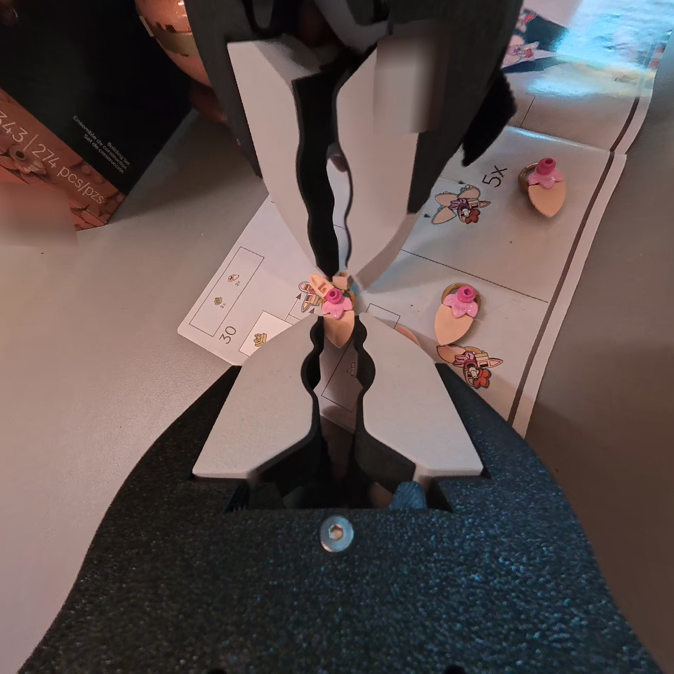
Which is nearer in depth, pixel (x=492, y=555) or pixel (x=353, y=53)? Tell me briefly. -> Pretty sure it's pixel (x=492, y=555).
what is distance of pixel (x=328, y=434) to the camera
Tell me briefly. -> The camera is 5.3 inches from pixel (x=328, y=434).
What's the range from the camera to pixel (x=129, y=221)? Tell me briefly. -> That's 7.4 inches.
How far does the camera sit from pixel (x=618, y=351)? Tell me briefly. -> Depth: 5.0 inches.
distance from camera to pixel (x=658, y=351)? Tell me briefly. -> Around 4.9 inches.
